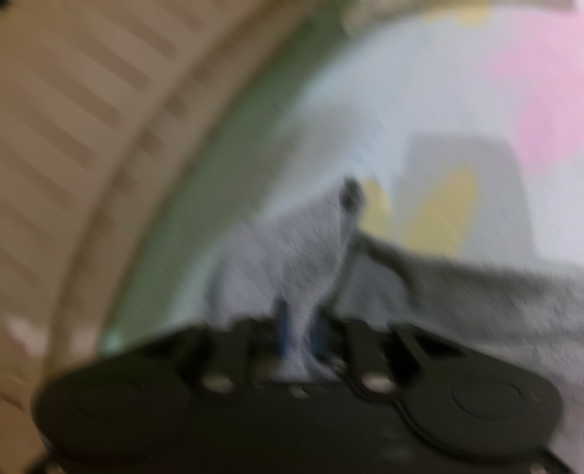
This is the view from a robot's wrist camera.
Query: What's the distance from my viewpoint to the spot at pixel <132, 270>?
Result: 0.710 metres
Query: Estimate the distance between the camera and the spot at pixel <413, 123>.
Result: 0.249 metres
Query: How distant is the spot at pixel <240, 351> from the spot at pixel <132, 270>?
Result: 0.798 metres
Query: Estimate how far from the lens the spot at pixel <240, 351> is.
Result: 0.072 metres
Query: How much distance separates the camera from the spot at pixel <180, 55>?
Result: 0.595 metres
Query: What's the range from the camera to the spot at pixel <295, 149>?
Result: 0.406 metres
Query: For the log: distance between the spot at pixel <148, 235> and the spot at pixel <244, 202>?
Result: 0.437 metres
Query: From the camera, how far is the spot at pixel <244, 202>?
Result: 0.439 metres
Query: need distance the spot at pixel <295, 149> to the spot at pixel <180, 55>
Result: 0.553 metres
